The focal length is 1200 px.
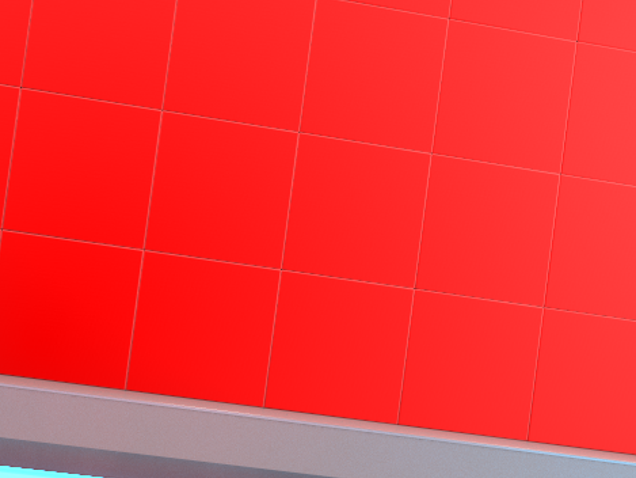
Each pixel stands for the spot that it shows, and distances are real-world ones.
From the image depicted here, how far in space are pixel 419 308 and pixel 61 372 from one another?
1317mm

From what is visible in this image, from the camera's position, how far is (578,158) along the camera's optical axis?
4621mm

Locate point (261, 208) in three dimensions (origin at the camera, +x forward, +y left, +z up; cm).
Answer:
(433, 21, 11)

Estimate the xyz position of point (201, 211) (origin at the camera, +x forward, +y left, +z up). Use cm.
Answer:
(428, 42, 10)

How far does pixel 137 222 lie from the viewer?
4229mm

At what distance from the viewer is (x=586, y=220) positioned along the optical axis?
4.61 metres

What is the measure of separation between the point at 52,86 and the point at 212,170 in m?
0.63

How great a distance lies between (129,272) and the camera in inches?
166

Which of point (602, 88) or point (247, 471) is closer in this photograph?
point (247, 471)

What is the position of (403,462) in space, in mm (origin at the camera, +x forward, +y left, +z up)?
(3551, -253, -660)

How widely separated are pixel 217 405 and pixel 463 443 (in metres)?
0.82

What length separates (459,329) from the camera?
4.46 metres

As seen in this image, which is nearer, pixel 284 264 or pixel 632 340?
pixel 284 264

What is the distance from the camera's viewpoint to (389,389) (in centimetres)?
438

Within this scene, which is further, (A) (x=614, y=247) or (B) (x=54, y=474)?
(A) (x=614, y=247)

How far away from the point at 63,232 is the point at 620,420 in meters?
2.18

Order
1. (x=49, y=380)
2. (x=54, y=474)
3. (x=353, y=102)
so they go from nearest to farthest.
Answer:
1. (x=54, y=474)
2. (x=49, y=380)
3. (x=353, y=102)

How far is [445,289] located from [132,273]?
1.15 metres

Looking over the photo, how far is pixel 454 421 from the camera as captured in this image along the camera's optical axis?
443cm

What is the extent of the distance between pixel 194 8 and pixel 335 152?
72 centimetres

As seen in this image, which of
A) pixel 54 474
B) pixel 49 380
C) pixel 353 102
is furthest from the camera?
pixel 353 102

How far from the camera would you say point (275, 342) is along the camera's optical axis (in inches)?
170

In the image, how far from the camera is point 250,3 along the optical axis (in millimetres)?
4387
